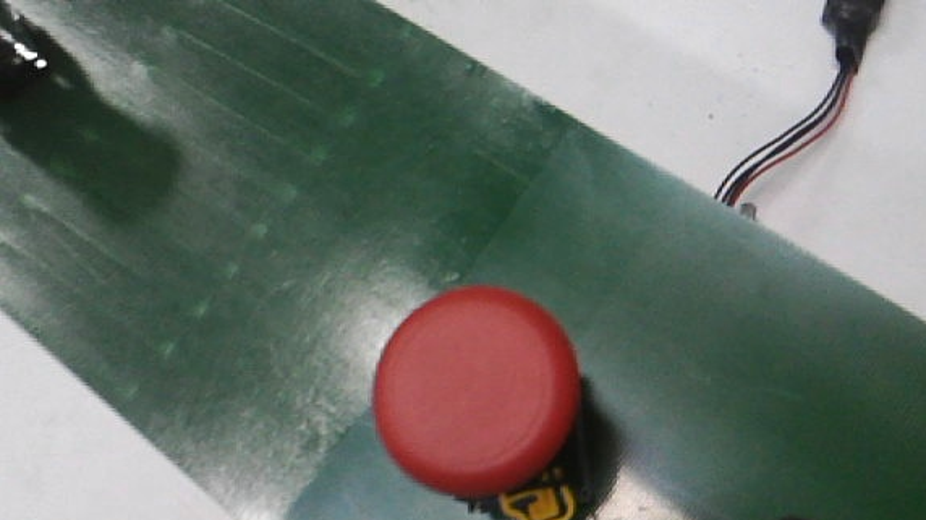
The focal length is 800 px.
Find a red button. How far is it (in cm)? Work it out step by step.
Location: (478, 379)
Edges: (476, 287), (476, 496)
Size in pixels = 496 - 287 = 209 px
Real size ≈ 4.0 cm
Depth = focal length · real size / size in pixels = 800 · 4.0 / 209 = 15.3 cm
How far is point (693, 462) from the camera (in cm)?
20.5
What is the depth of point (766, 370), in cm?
20.7
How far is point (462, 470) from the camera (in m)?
0.146
